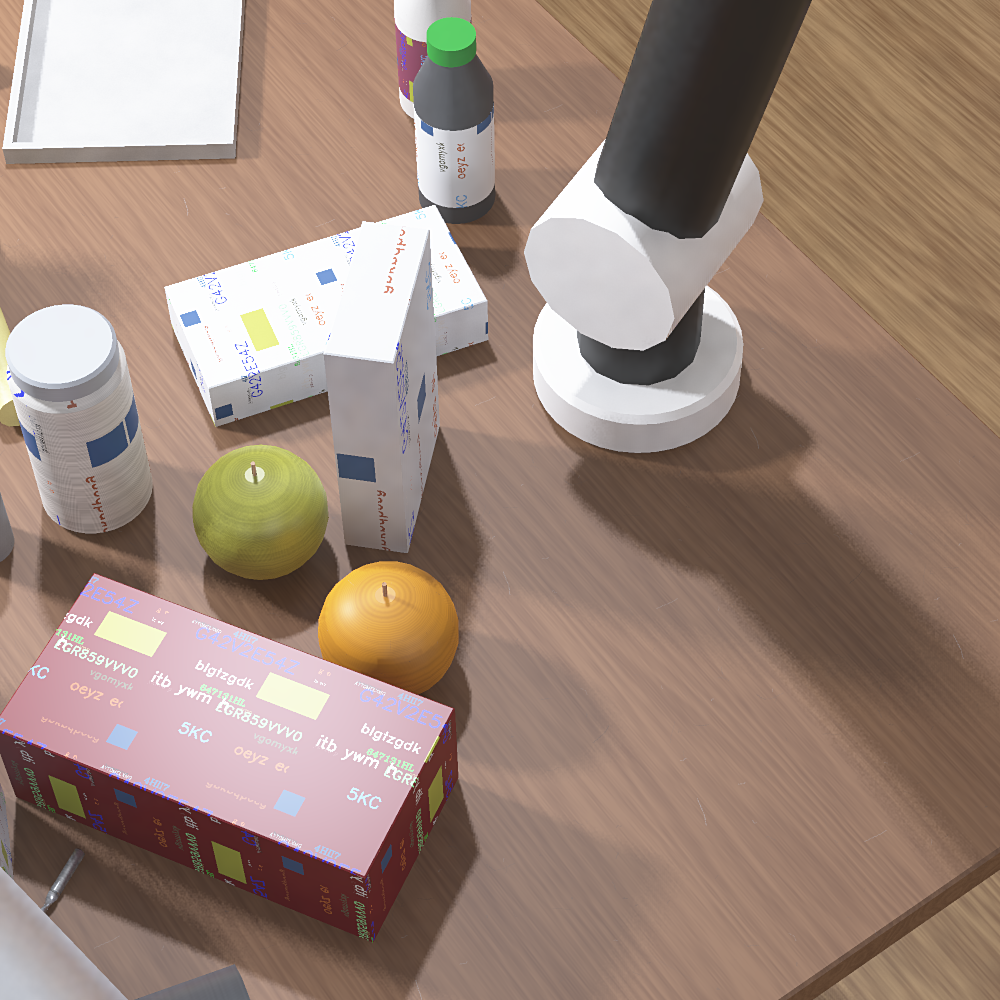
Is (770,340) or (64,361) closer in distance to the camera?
(64,361)

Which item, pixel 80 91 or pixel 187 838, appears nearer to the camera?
pixel 187 838

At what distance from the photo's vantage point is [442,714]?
118.1cm

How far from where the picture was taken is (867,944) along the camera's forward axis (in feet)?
3.885

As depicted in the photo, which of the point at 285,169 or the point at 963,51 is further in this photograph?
the point at 963,51

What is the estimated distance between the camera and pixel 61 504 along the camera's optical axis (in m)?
1.316

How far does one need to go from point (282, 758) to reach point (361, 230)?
0.291m

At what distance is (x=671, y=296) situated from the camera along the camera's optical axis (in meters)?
1.250

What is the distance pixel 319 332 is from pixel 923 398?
36.7cm

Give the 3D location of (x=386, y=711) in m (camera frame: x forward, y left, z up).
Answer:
(1.182, 0.058, -0.109)

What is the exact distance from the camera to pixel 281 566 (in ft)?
4.220

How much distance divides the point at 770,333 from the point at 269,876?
0.482 metres

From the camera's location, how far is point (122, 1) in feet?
5.285

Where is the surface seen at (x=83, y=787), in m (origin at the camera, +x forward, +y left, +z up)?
(1.188, 0.215, -0.148)

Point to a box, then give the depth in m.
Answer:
(231, 754), 1.168 m

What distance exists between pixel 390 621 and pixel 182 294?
29.5 cm

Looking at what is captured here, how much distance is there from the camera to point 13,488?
1362mm

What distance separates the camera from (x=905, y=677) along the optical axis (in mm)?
1277
